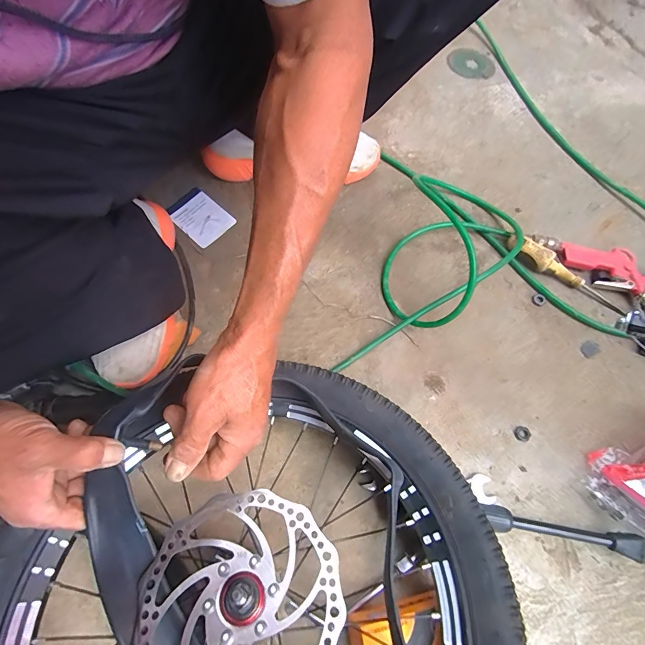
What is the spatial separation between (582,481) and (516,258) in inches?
12.05

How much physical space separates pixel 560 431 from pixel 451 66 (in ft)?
2.394

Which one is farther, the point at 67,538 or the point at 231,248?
the point at 231,248

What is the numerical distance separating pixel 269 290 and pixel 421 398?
27.8 cm

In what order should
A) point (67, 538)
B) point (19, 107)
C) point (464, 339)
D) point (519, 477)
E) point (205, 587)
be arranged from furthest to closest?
point (464, 339) → point (519, 477) → point (67, 538) → point (205, 587) → point (19, 107)

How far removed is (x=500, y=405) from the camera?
1.602ft

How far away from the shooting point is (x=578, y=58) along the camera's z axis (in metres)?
0.857

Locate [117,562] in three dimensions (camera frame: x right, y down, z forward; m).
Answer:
(-0.158, 0.185, 0.288)

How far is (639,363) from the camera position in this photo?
52.8 cm

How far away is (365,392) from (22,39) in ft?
1.249

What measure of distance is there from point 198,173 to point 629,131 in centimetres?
81.5

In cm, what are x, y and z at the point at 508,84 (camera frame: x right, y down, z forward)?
(37.0, -47.5, 76.1)

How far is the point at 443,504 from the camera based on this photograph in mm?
359

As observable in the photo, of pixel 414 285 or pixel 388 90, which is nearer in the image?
pixel 388 90

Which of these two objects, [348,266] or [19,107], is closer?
[19,107]

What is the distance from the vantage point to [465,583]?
1.063 ft

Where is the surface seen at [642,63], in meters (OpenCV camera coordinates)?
(0.758, -0.614, 0.906)

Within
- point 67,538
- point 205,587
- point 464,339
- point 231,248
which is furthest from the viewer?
point 231,248

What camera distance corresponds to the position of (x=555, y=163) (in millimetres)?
669

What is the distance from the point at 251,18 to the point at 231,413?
357 mm

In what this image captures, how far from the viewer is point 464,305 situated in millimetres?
458

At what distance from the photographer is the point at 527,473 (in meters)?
0.457

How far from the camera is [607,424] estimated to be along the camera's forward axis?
0.486 meters
